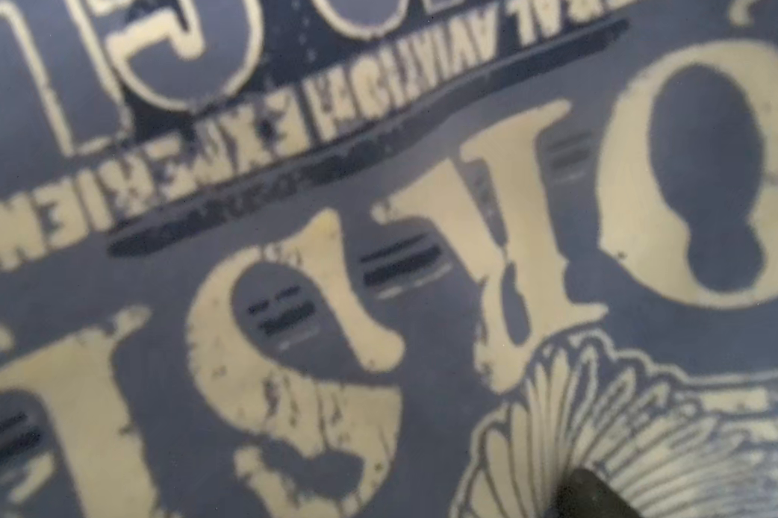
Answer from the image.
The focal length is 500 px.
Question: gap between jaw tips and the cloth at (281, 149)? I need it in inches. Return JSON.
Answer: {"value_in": 2.4}

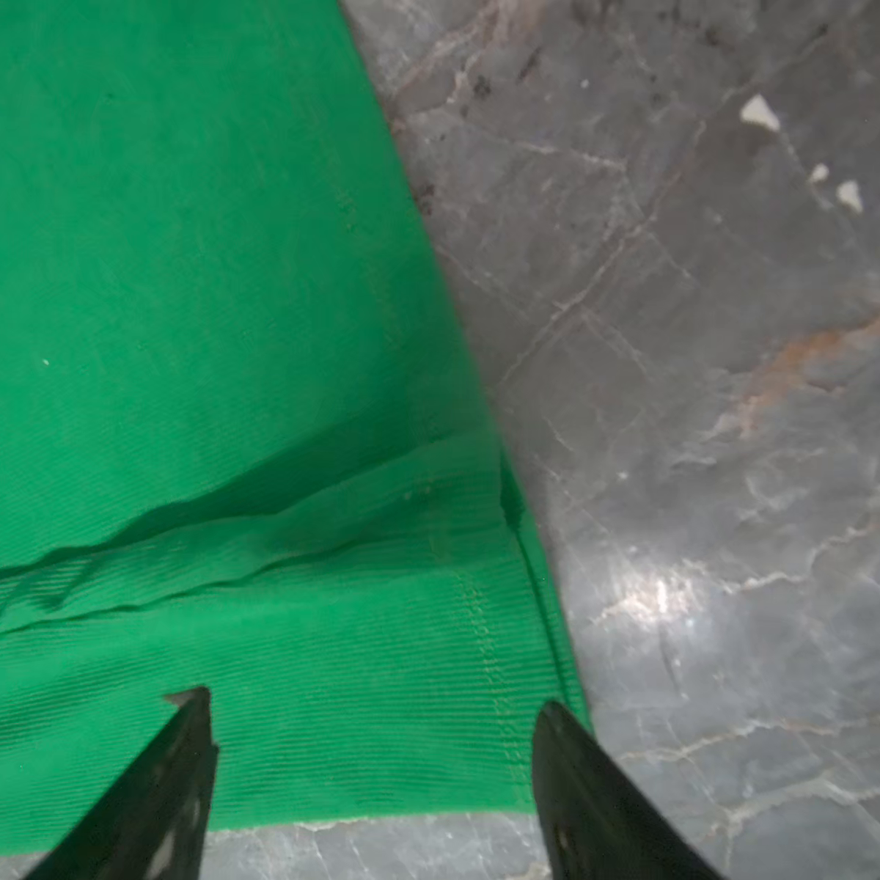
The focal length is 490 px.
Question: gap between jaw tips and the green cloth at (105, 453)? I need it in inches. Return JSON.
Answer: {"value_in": 4.2}

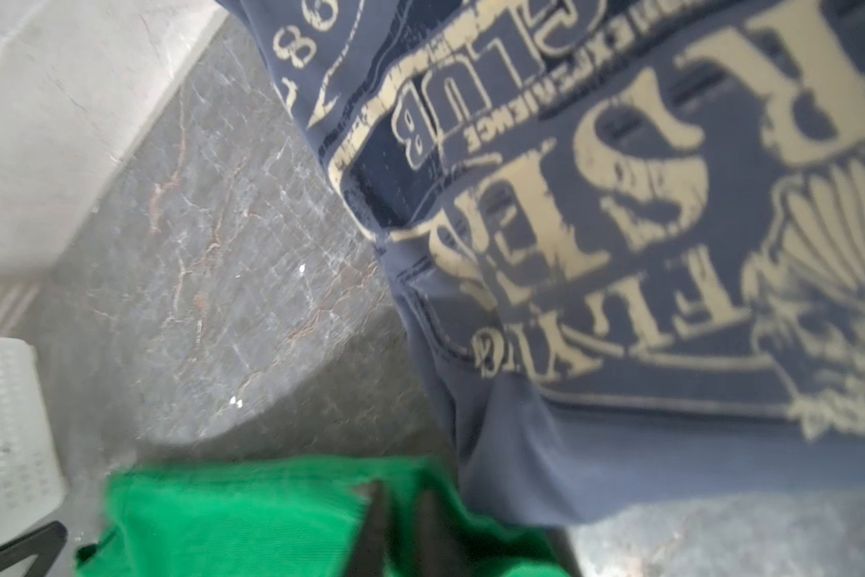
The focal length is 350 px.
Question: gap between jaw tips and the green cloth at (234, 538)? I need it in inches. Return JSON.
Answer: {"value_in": 8.4}

